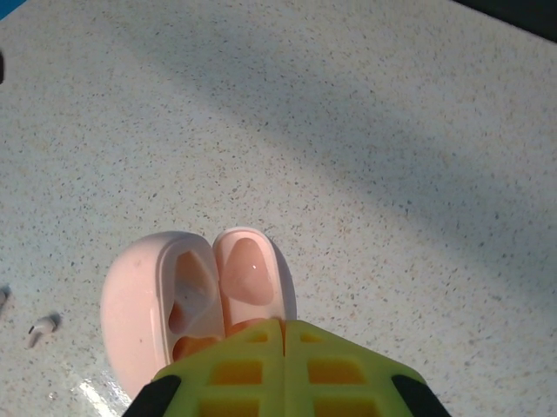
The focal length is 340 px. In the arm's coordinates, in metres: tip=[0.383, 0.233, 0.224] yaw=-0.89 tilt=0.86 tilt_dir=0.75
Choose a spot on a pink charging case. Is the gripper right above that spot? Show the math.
Pink charging case: at (157, 304)
Going straight down, the gripper lands at: (305, 348)
Error right in the image ≈ -0.027 m
Error up in the image ≈ 0.006 m
Image right, in the arm's axes = (cos(yaw), sin(yaw)) = (cos(-0.89), sin(-0.89)) = (0.629, -0.777)
Image up, in the arm's axes = (-sin(yaw), cos(yaw)) = (0.777, 0.629)
Move = error right * image right + error up * image up = -0.027 * (0.629, -0.777) + 0.006 * (0.777, 0.629) = (-0.012, 0.025) m
Goal = tip + move = (0.383, 0.233) + (-0.012, 0.025) = (0.371, 0.258) m
Distance to move = sqrt((-0.012)^2 + 0.025^2) = 0.028 m
Lined up (within 0.02 m)? 0.028 >= 0.02, so no
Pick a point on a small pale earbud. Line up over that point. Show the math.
Small pale earbud: at (42, 327)
Going straight down, the gripper lands at: (305, 348)
Error right in the image ≈ -0.239 m
Error up in the image ≈ 0.019 m
Image right, in the arm's axes = (cos(yaw), sin(yaw)) = (cos(-0.89), sin(-0.89)) = (0.629, -0.777)
Image up, in the arm's axes = (-sin(yaw), cos(yaw)) = (0.777, 0.629)
Move = error right * image right + error up * image up = -0.239 * (0.629, -0.777) + 0.019 * (0.777, 0.629) = (-0.136, 0.198) m
Goal = tip + move = (0.383, 0.233) + (-0.136, 0.198) = (0.247, 0.431) m
Distance to move = sqrt((-0.136)^2 + 0.198^2) = 0.240 m
Already lined up (within 0.02 m)? 0.240 >= 0.02, so no
